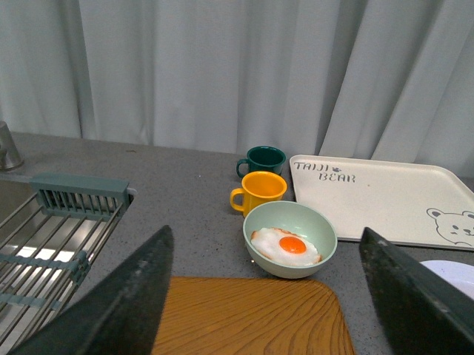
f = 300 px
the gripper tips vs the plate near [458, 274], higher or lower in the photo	higher
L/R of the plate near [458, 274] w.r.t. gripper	right
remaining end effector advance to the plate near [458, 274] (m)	0.207
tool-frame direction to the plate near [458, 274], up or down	down
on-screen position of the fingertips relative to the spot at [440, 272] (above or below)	above
